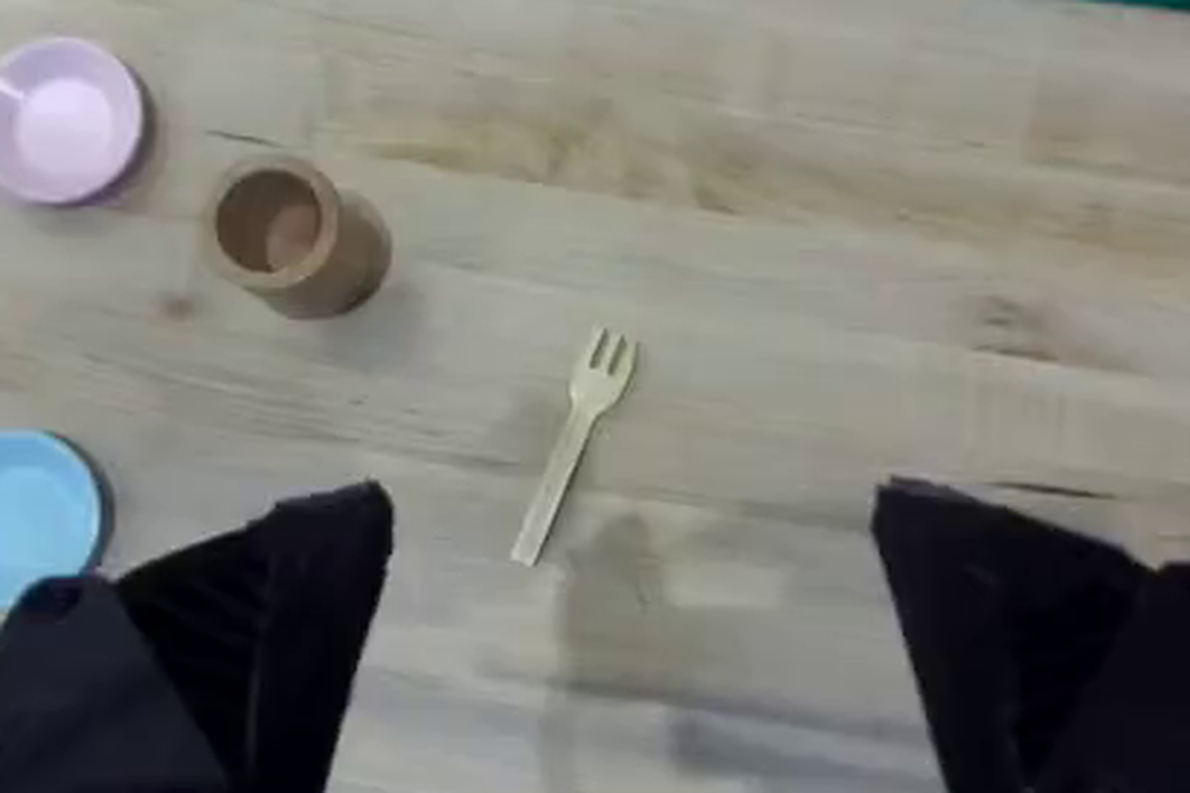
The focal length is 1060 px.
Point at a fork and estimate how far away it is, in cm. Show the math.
Location: (576, 442)
Endpoints: (511, 558), (622, 335)
Span in pixels = sqrt((622 - 511)^2 + (558 - 335)^2) = 249 px
True span: about 11.3 cm
Distance = focal length * true span / span in pixels = 1060 * 11.3 / 249 = 48.1 cm
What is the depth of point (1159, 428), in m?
0.479
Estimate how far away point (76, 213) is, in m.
0.495
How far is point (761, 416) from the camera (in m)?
0.481
